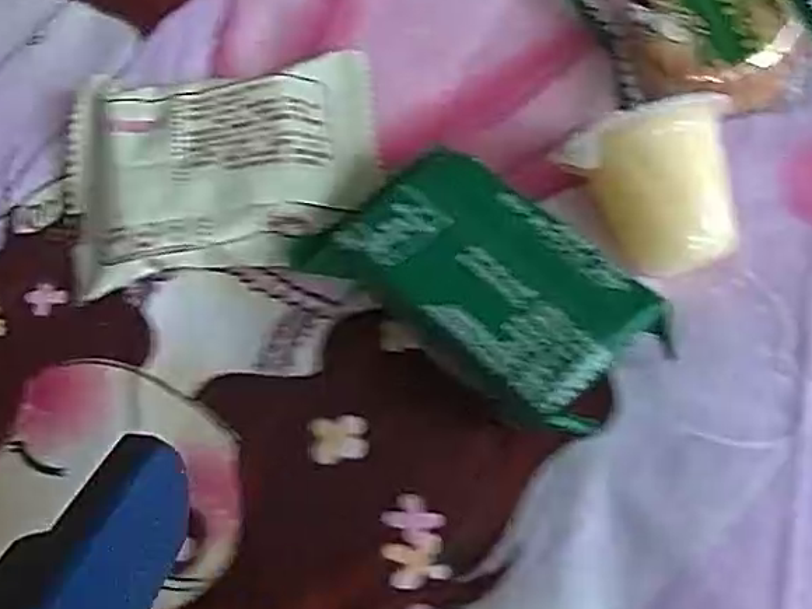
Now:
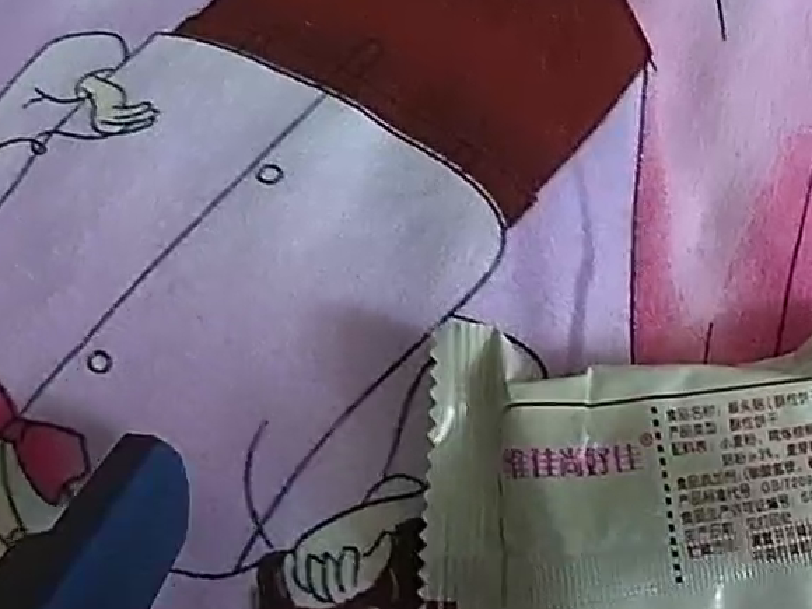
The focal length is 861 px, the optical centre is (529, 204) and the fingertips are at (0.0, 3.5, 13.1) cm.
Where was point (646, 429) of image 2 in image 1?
[174, 109]
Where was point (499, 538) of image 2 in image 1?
[97, 171]
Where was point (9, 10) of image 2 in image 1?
out of view
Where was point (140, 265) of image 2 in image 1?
out of view
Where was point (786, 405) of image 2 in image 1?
[254, 90]
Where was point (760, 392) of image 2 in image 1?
[239, 85]
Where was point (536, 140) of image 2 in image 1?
out of view
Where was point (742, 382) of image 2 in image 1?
[233, 84]
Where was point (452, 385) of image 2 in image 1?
[85, 102]
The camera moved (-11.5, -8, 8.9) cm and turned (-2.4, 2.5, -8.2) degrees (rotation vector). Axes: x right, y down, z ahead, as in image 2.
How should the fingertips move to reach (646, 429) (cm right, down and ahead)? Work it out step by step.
In image 1: (174, 109)
Lens distortion: too large to triangulate
Depth ≈ 11.9 cm
Right of the camera = (x - centre x) * depth / focal length = (646 - 529) * 11.9 / 861 = 1.6 cm
Down from the camera = (y - centre y) * depth / focal length = (429 - 204) * 11.9 / 861 = 3.1 cm
Offset = (right, down, depth) - fingertips = (1.6, 3.1, 11.9) - (0.0, 3.5, 13.1) = (1.6, -0.4, -1.2) cm
Between the fingers? yes
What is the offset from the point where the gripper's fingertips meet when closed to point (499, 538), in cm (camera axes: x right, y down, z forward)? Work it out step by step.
In image 1: (97, 171)
Lens distortion: noticeable, but triangulation still works here
With the camera's turn undone = (97, 171) rotated by (2.4, -2.5, 8.2) degrees = (59, 68)
Parallax in y = 68 - 538 = -470 px
Pixels from centre = 68 - 204 = -136 px
Depth = (focal length * move down - pixels from centre * move ahead) / parallax = (861 * (-8) - (-136) * 8.9) / (-470) = (-6888 - (-1210.4)) / (-470) = -5677.6 / (-470) = 12.1 cm
Right of the camera ≈ -0.5 cm
Down from the camera ≈ 5.0 cm
Offset = (right, down, depth) - fingertips = (-0.5, 5.0, 12.1) - (0.0, 3.5, 13.1) = (-0.5, 1.5, -1.0) cm
Between the fingers? maybe
